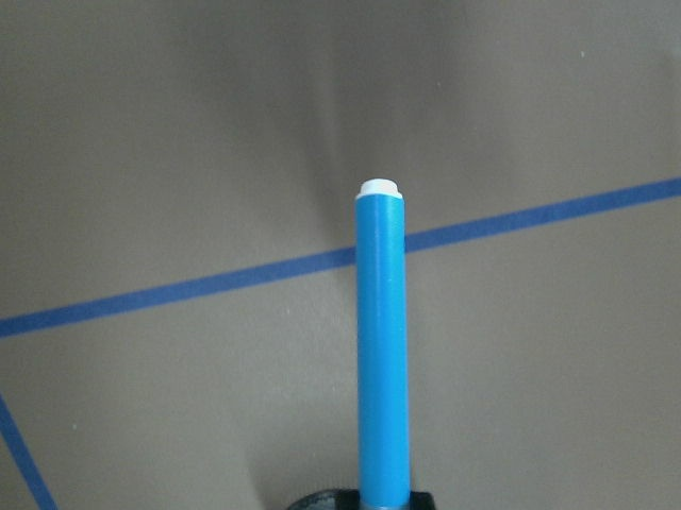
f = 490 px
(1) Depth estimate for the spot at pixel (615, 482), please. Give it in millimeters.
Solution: 312
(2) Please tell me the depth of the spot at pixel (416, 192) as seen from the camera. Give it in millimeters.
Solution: 248
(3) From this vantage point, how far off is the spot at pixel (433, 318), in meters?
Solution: 0.268
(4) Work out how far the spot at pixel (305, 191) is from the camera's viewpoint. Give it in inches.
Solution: 9.7
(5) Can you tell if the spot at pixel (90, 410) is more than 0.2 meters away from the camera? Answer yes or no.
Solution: Yes.
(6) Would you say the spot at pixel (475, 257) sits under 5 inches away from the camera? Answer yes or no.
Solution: No.
